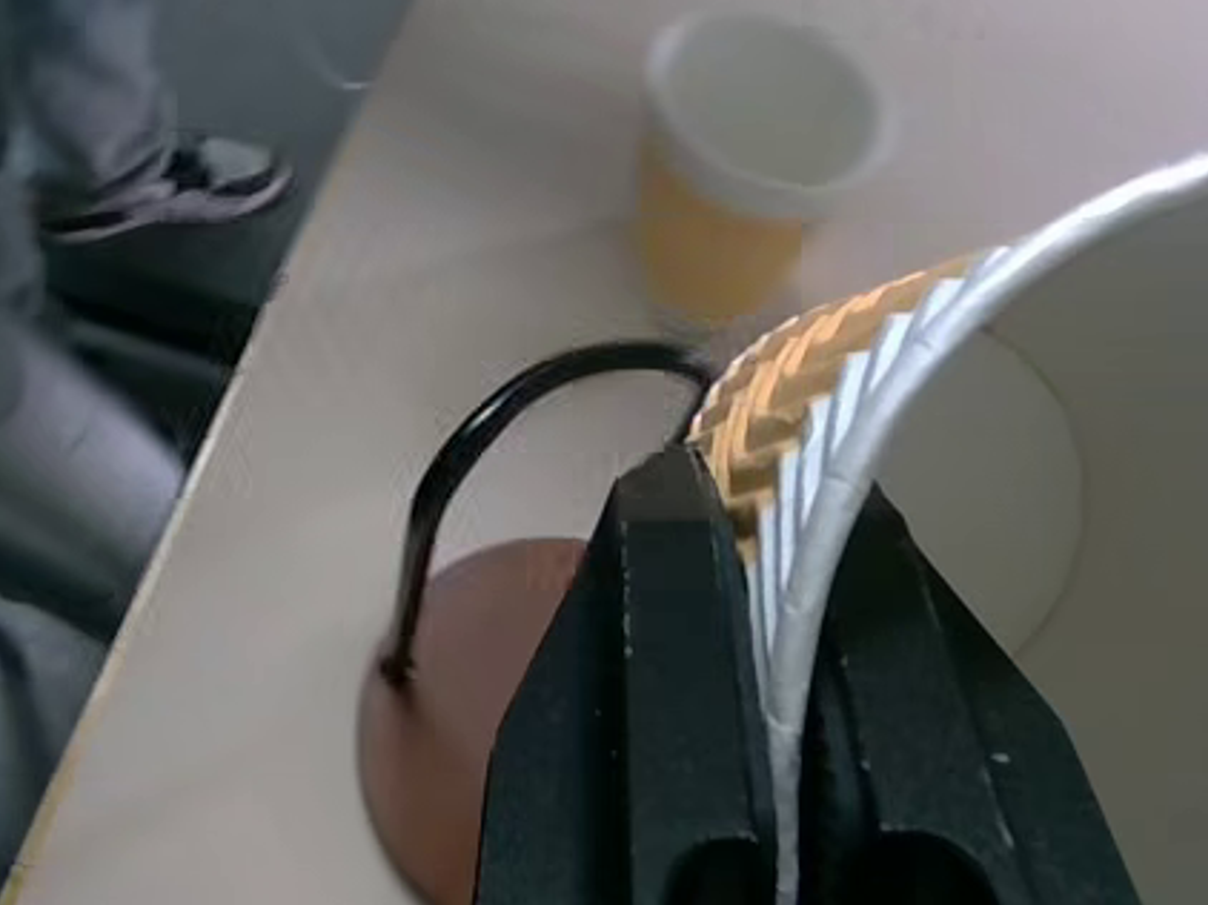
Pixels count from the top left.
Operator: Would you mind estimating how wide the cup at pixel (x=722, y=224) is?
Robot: 6.3 cm
